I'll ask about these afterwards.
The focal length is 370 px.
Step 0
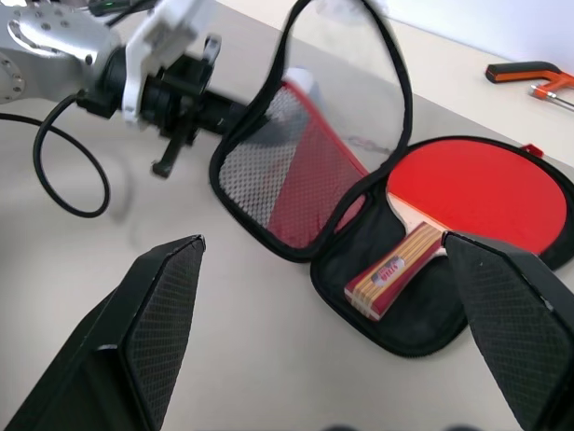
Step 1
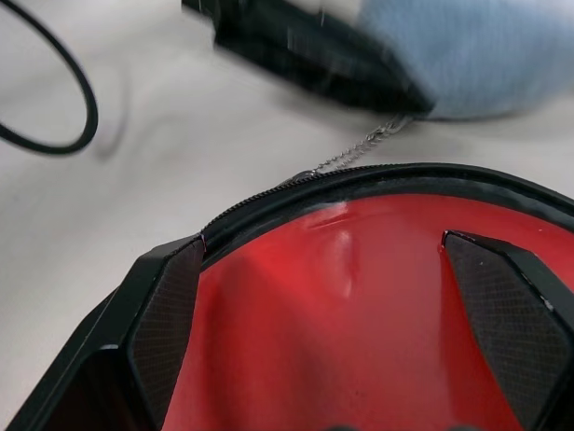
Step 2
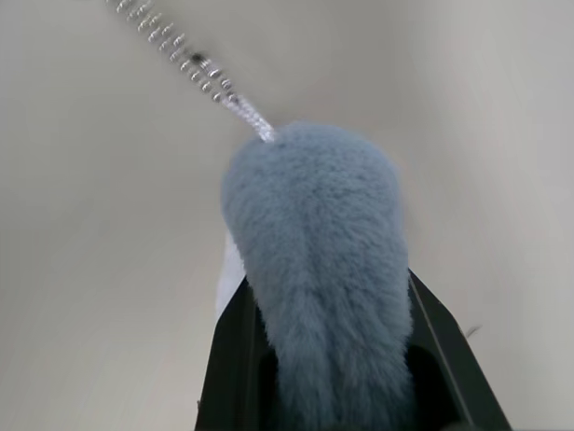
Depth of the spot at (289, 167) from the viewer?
0.071 m
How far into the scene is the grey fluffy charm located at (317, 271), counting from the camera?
0.064 m
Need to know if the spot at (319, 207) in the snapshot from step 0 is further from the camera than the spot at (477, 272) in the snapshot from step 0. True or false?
True
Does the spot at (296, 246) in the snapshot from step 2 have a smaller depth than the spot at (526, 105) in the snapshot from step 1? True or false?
True
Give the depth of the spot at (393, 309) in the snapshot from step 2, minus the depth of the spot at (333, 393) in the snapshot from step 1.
-0.030 m
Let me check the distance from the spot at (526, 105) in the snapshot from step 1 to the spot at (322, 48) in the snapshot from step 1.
0.098 m
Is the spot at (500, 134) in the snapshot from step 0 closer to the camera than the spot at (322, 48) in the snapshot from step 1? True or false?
False
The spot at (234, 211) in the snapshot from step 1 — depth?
0.122 m
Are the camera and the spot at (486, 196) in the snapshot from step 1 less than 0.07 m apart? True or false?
False
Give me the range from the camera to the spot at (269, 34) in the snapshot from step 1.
0.132 m
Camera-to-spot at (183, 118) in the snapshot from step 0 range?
0.273 m
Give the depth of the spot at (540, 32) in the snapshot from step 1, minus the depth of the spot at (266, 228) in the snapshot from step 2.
0.068 m
